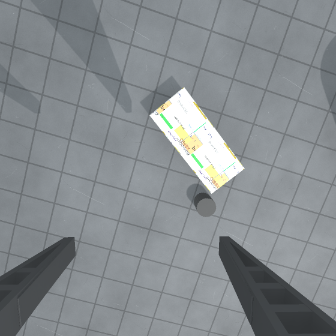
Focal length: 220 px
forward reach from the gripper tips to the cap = 123 mm
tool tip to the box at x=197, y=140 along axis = 117 mm
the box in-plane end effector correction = right 42 mm; up 54 mm
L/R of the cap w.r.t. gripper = right
